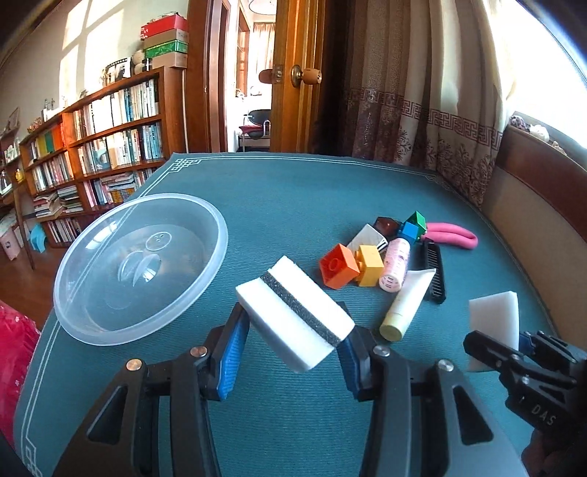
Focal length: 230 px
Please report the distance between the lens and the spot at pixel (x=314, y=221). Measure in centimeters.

30.6 cm

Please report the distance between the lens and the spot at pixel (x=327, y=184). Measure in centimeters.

40.1 cm

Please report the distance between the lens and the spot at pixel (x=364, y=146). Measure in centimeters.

67.5 cm

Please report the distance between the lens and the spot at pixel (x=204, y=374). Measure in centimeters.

6.7 cm

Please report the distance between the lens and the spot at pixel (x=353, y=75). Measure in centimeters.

61.6 cm

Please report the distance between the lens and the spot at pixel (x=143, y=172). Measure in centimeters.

105.3 cm

